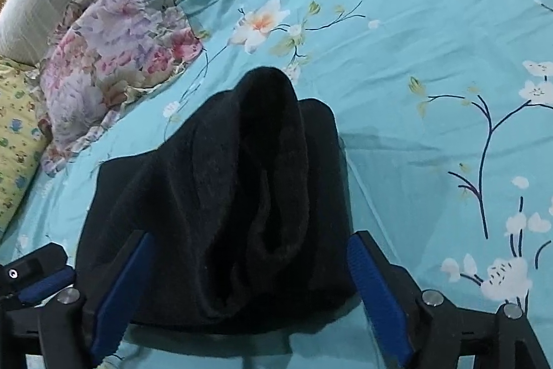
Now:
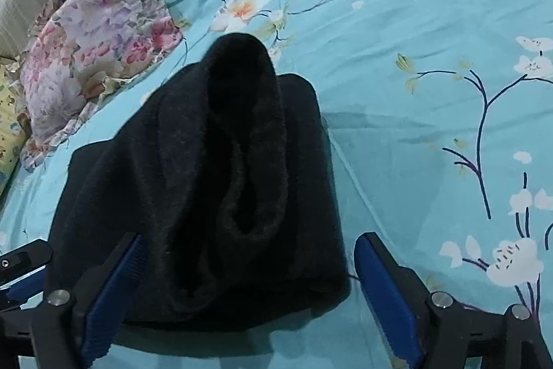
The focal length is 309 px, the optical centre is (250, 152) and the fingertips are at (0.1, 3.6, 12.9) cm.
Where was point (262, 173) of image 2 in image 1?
[286, 198]
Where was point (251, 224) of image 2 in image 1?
[276, 243]
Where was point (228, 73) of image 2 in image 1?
[255, 103]
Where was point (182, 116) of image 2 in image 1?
[215, 146]
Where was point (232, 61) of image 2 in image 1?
[259, 93]
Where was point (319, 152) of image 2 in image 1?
[336, 174]
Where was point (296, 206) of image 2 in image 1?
[315, 226]
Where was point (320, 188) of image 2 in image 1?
[336, 207]
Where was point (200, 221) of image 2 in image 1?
[232, 240]
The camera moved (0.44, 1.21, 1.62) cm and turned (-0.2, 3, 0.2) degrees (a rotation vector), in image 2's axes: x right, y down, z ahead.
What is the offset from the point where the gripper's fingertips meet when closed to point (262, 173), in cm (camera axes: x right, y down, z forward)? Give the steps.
In image 1: (286, 198)
Lens distortion: small
Corrected for the turn = (286, 198) rotated by (0.2, -3, -0.2) degrees = (270, 197)
Parallax in y = 197 - 173 = 24 px
Pixels from centre = 197 - 152 = 45 px
Depth = (focal length · move down - pixels from centre · move ahead) / parallax = (309 · 1.21 - 45 · 1.62) / 24 = (373.89 - 72.9) / 24 = 300.99 / 24 = 12.5 cm
Right of the camera = (x - centre x) · depth / focal length = (262 - 250) · 12.5 / 309 = 0.5 cm
Down from the camera = (y - centre y) · depth / focal length = (173 - 152) · 12.5 / 309 = 0.8 cm
Offset = (right, down, depth) - fingertips = (0.5, 0.8, 12.5) - (0.1, 3.6, 12.9) = (0.4, -2.8, -0.4) cm
Between the fingers? no
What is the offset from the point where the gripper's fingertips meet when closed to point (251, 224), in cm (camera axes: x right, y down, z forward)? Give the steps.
In image 1: (276, 243)
Lens distortion: too large to triangulate
Depth by eye ≈ 11.3 cm
Right of the camera = (x - centre x) · depth / focal length = (251 - 250) · 11.3 / 309 = 0.0 cm
Down from the camera = (y - centre y) · depth / focal length = (224 - 152) · 11.3 / 309 = 2.6 cm
Offset = (right, down, depth) - fingertips = (0.0, 2.6, 11.3) - (0.1, 3.6, 12.9) = (-0.1, -1.0, -1.6) cm
Between the fingers? maybe
